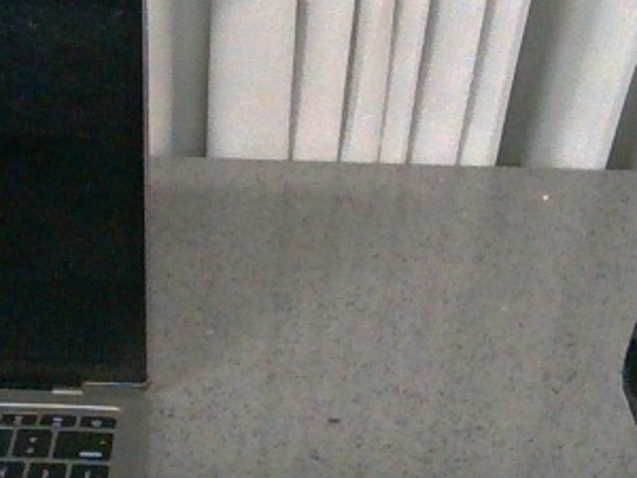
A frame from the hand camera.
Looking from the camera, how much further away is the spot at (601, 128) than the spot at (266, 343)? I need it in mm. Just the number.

173

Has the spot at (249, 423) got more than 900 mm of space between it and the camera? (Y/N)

N

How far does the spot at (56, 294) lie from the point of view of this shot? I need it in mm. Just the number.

401

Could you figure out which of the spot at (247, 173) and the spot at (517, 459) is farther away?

spot at (247, 173)

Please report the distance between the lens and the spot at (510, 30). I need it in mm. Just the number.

581

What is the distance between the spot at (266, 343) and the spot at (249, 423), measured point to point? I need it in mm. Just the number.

59

